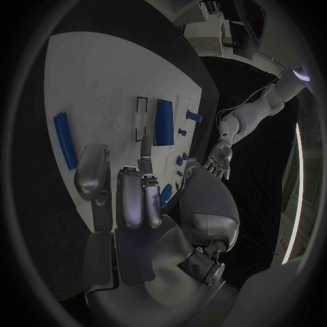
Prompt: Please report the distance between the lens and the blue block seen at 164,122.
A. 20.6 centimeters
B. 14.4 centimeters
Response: B.

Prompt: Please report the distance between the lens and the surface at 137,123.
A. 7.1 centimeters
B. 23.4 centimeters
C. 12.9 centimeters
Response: C.

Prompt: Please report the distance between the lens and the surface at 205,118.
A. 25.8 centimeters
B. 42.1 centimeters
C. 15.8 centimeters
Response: B.

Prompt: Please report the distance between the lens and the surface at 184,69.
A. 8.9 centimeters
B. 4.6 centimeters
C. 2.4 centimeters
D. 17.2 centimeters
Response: D.

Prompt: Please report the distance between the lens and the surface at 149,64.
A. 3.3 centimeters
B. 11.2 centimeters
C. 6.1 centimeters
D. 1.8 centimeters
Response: B.

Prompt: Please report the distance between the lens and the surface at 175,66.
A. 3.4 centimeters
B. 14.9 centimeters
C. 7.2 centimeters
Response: B.

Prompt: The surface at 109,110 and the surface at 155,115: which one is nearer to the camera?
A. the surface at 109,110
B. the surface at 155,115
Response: A.

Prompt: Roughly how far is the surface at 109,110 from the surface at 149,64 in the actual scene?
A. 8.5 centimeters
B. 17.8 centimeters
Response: A.

